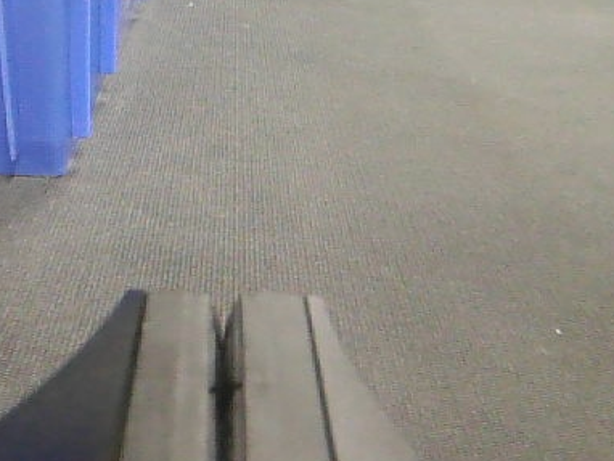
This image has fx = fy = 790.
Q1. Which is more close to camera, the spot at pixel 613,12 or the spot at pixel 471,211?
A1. The spot at pixel 471,211.

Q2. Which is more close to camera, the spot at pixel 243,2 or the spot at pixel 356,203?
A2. The spot at pixel 356,203.

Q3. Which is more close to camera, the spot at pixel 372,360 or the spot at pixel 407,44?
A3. The spot at pixel 372,360.

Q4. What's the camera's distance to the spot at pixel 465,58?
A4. 699 mm.

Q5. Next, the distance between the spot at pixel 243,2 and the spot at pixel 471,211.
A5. 435 mm.

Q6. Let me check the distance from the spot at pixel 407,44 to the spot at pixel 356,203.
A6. 333 mm.

